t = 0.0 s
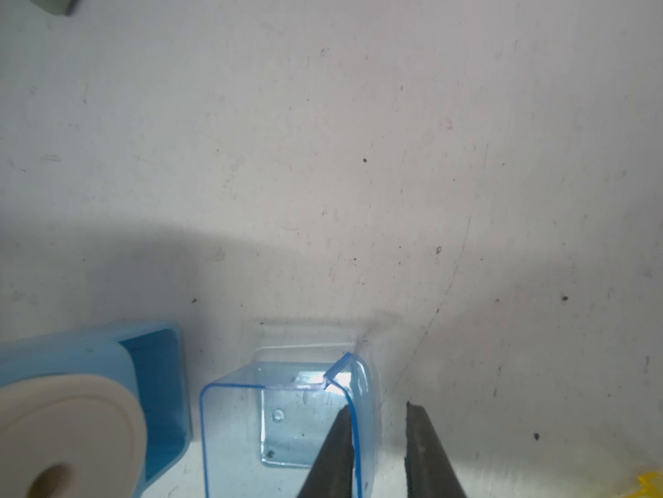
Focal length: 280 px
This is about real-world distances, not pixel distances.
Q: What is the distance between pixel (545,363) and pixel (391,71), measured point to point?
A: 12.3 cm
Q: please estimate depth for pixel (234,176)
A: 12.6 cm
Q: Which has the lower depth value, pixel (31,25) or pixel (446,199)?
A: pixel (446,199)
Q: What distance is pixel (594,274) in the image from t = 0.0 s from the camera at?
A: 9.5 cm
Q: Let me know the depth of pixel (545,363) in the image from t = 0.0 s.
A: 9.9 cm
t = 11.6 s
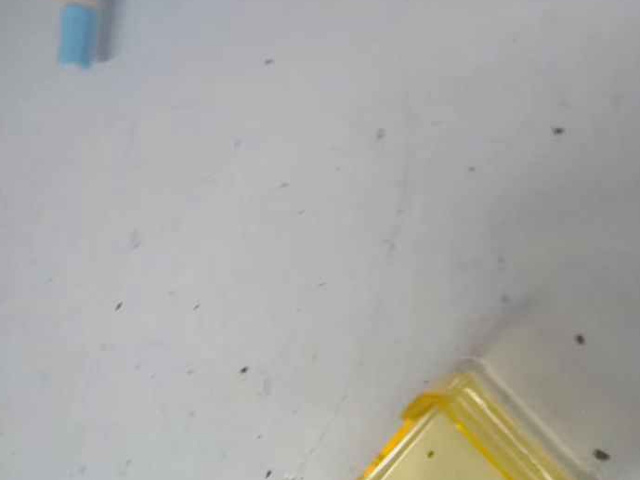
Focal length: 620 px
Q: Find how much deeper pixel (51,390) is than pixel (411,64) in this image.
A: 4.0 cm
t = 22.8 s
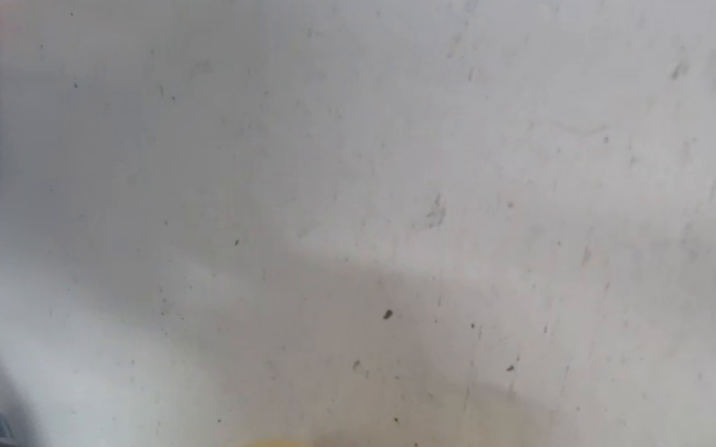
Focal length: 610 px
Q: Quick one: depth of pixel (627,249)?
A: 9.2 cm
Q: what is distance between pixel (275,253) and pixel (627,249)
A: 8.7 cm
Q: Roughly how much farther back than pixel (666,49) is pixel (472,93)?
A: 2.4 cm
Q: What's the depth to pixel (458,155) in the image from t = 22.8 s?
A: 11.7 cm
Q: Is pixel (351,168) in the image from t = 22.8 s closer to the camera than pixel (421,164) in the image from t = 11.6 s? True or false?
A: true
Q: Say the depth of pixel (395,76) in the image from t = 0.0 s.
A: 11.2 cm
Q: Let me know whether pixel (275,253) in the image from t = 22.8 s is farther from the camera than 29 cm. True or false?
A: false
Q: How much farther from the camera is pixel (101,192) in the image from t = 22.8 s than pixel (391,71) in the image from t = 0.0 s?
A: 11.2 cm
